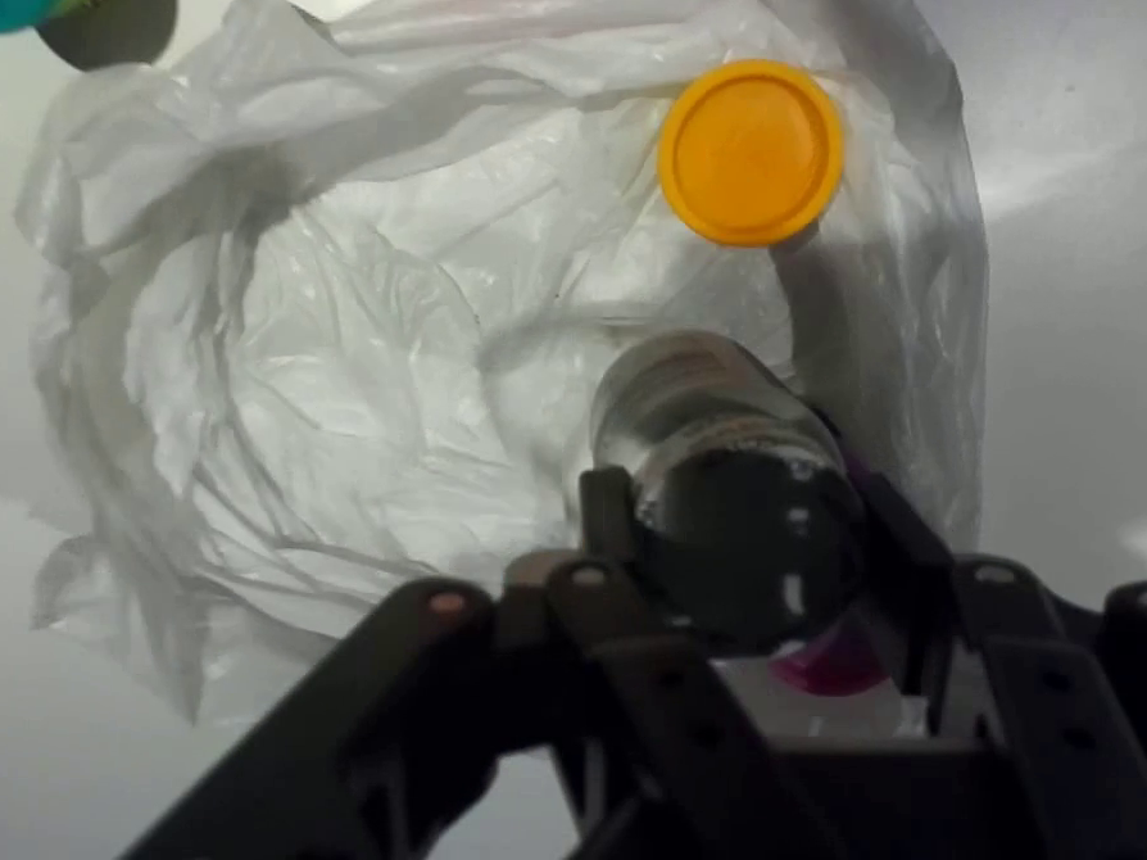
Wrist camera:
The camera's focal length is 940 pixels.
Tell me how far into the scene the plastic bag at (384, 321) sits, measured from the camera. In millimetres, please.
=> Somewhere near 340 mm.
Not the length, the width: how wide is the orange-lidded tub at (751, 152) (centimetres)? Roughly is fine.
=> 5 cm, roughly.
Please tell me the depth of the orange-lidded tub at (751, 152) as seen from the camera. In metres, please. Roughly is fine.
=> It's about 0.27 m away.
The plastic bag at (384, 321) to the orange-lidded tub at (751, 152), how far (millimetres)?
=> I'd say 145 mm.
